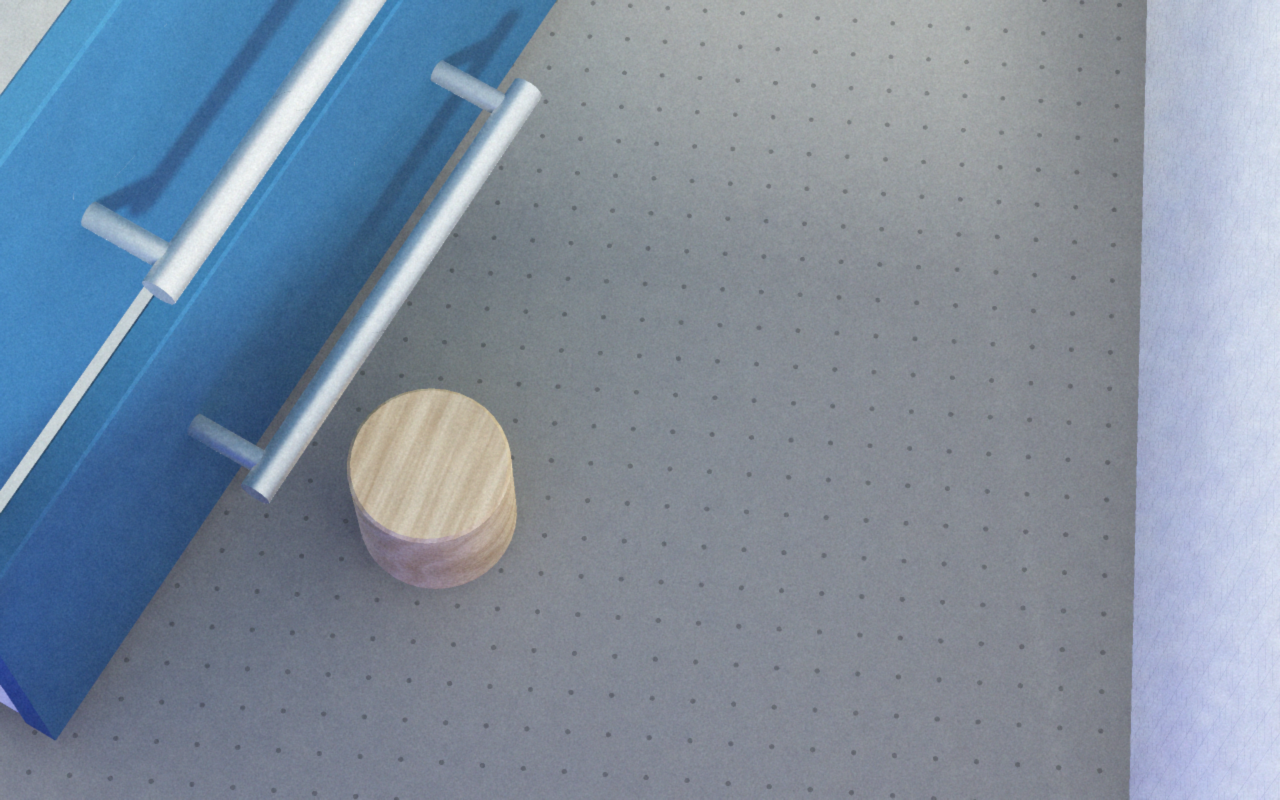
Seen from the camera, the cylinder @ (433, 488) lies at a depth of 1.077 m.
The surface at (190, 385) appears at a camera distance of 1.030 m.
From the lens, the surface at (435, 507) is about 1.075 m away.
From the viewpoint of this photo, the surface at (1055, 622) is 1.115 m away.
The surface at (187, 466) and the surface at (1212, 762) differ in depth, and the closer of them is the surface at (1212, 762).
